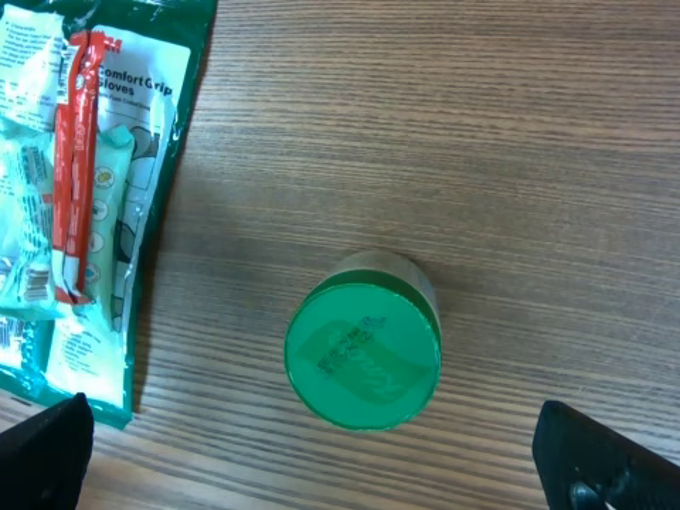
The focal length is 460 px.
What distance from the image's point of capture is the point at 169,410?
310 millimetres

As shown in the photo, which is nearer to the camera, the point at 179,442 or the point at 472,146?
the point at 472,146

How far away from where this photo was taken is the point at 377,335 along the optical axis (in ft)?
0.616

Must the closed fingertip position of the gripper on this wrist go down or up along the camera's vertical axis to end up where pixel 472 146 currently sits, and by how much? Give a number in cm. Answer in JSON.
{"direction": "up", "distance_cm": 9.2}

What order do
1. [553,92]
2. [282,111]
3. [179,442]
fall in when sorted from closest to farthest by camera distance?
1. [553,92]
2. [282,111]
3. [179,442]

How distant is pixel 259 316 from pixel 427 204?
0.400 feet

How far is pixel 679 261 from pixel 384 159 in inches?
6.23

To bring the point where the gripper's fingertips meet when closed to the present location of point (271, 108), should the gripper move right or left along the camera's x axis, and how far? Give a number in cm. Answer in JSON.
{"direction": "left", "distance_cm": 3.4}

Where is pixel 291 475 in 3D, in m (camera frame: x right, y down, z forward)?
(-0.033, 0.146, 0.302)

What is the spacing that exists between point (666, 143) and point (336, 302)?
0.183m

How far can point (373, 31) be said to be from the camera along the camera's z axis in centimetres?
24.7

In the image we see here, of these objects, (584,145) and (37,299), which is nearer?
(584,145)

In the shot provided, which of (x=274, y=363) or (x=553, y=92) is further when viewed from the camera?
(x=274, y=363)

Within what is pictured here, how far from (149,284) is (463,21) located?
0.793ft

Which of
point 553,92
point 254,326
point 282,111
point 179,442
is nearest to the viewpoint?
point 553,92

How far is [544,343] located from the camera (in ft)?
0.851

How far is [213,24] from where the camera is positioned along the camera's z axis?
26.0 centimetres

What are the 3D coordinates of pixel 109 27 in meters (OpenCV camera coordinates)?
(-0.135, -0.133, 0.259)

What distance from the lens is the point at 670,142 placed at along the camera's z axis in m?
0.232

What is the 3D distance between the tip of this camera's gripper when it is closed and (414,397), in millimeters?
105

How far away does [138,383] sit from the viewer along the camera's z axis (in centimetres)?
31.1

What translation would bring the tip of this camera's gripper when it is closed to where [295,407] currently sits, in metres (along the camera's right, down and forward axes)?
(-0.023, 0.063, 0.198)

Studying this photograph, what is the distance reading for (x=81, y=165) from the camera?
0.800ft

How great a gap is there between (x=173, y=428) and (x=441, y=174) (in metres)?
0.244

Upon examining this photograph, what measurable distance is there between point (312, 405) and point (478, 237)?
0.129 meters

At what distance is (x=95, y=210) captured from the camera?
0.257 m

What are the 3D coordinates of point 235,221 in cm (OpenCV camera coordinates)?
(-6.4, -2.0, 27.8)
